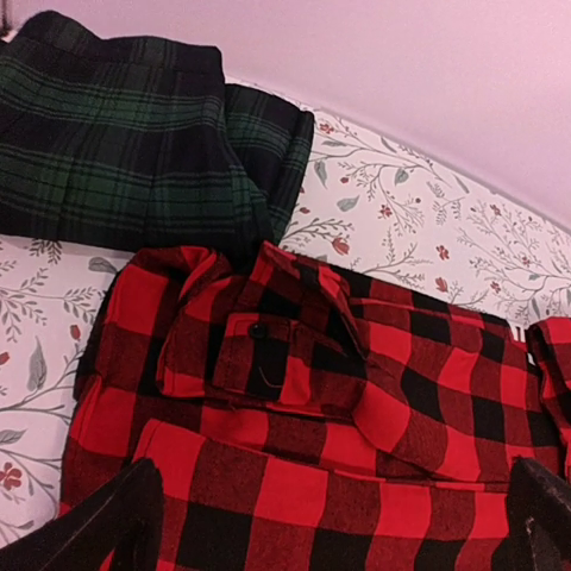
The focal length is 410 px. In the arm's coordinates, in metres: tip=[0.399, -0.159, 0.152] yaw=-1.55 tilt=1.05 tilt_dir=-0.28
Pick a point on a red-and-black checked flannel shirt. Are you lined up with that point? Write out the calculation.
Red-and-black checked flannel shirt: pixel (331, 416)
Spot straight below the gripper: (225, 487)
Error right in the picture ≈ 0.069 m
Error up in the picture ≈ 0.050 m
Picture right, in the arm's axes = (cos(yaw), sin(yaw)) = (cos(-1.55), sin(-1.55)) = (0.021, -1.000)
Picture up, in the arm's axes = (-sin(yaw), cos(yaw)) = (1.000, 0.021)
Move = error right × picture right + error up × picture up = 0.069 × (0.021, -1.000) + 0.050 × (1.000, 0.021) = (0.051, -0.068) m
Goal = tip + move = (0.399, -0.159) + (0.051, -0.068) = (0.450, -0.227) m
Length of the move = √(0.051² + (-0.068)²) = 0.085 m
Lined up (within 0.02 m)? 0.085 ≥ 0.02, so no
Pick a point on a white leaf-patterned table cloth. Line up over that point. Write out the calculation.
White leaf-patterned table cloth: pixel (383, 213)
Spot straight below the gripper: (225, 487)
Error right in the picture ≈ 0.127 m
Error up in the picture ≈ 0.243 m
Picture right, in the arm's axes = (cos(yaw), sin(yaw)) = (cos(-1.55), sin(-1.55)) = (0.021, -1.000)
Picture up, in the arm's axes = (-sin(yaw), cos(yaw)) = (1.000, 0.021)
Move = error right × picture right + error up × picture up = 0.127 × (0.021, -1.000) + 0.243 × (1.000, 0.021) = (0.246, -0.122) m
Goal = tip + move = (0.399, -0.159) + (0.246, -0.122) = (0.645, -0.281) m
Length of the move = √(0.246² + (-0.122)²) = 0.275 m
Lined up to begin with (within 0.02 m)? 0.275 ≥ 0.02, so no
